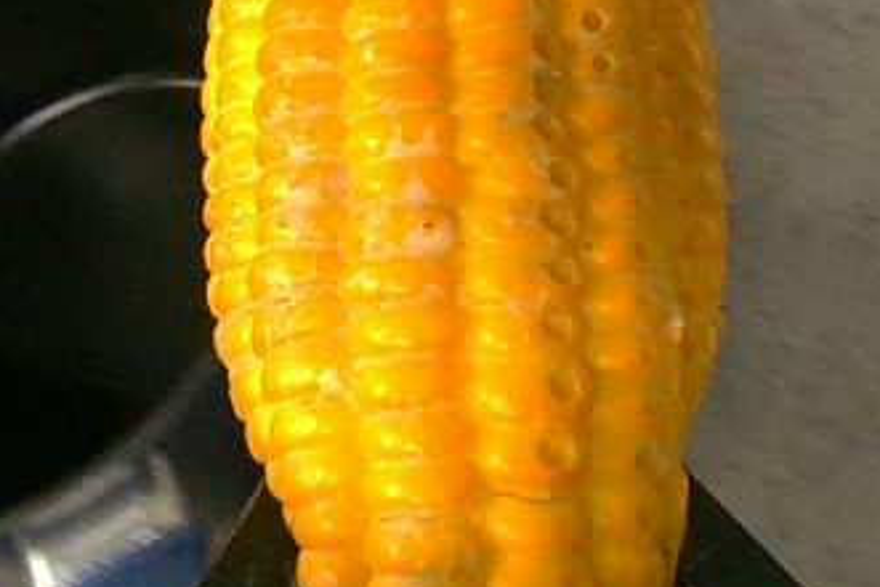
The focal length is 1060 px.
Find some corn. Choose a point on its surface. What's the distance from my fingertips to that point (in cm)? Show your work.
Where the fingertips would meet: pixel (463, 449), depth ≈ 10.0 cm
Corn: pixel (461, 99), depth ≈ 8.0 cm
Ahead = object depth - fingertip depth = 8.0 - 10.0 = -2.0 cm
Right of the fingertips ≈ -0.2 cm
Down from the fingertips ≈ -3.1 cm
Total distance = sqrt(ahead^2 + right^2 + down^2) = sqrt((-2.0)^2 + (-0.2)^2 + (-3.1)^2) = 3.7 cm
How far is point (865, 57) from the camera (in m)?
0.29
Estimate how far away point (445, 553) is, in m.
0.07
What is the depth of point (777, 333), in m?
0.26
